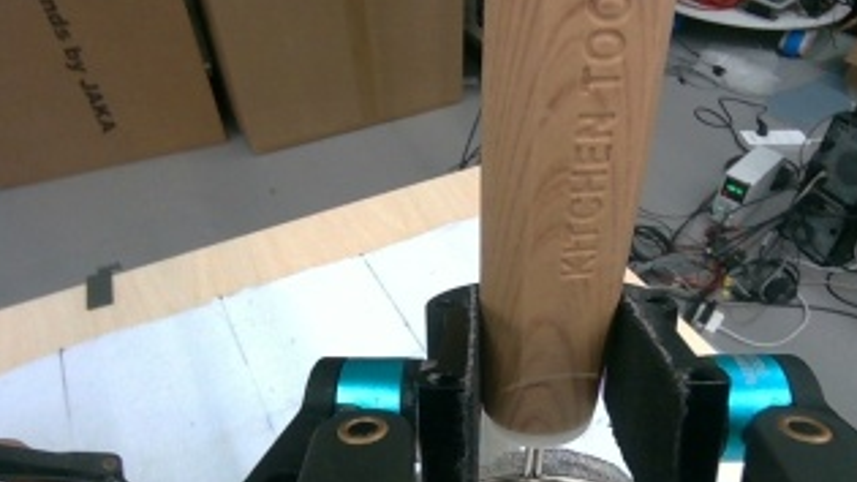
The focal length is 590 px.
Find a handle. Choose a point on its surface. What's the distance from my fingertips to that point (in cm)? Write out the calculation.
Where the fingertips would meet: at (530, 347), depth ≈ 11.2 cm
Handle: at (575, 36), depth ≈ 7.3 cm
Ahead = object depth − fingertip depth = 7.3 − 11.2 = -3.9 cm
Right of the fingertips ≈ 0.3 cm
Down from the fingertips ≈ -4.1 cm
Straight-line distance = √(ahead² + right² + down²) = √((-3.9)² + 0.3² + (-4.1)²) = 5.7 cm
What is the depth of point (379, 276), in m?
0.53
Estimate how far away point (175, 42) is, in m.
1.59
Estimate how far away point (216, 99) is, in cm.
191.1
